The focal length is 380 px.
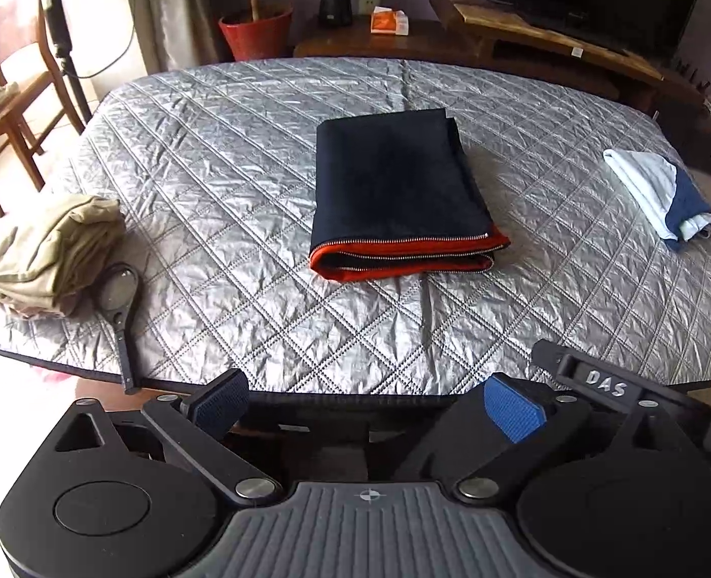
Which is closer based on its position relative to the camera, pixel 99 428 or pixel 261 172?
pixel 99 428

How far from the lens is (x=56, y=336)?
340 mm

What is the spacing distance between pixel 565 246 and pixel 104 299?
21.64 inches

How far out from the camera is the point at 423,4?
1.171 m

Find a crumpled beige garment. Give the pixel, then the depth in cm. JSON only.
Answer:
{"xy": [51, 253], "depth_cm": 31.3}

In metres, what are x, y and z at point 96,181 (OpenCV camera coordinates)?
(-0.414, -0.169, 0.482)

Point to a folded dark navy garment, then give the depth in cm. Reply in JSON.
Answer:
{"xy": [396, 187], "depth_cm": 41.7}

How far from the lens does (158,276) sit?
387mm

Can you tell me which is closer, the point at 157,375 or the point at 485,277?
the point at 157,375

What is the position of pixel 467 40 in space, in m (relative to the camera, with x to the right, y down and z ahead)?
(0.383, -0.865, 1.074)

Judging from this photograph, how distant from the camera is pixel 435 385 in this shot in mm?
327

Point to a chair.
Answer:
[10,116]

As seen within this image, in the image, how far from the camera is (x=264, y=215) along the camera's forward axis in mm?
432

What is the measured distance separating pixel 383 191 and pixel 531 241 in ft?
0.614

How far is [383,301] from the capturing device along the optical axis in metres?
0.373

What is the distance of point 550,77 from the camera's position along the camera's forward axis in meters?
0.990

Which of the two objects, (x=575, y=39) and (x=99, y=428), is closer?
(x=99, y=428)

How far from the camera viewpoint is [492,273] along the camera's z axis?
393mm

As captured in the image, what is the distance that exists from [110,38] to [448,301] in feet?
4.427

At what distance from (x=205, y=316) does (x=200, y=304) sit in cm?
1.6

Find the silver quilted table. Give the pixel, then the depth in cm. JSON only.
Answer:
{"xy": [548, 304], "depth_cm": 37.2}
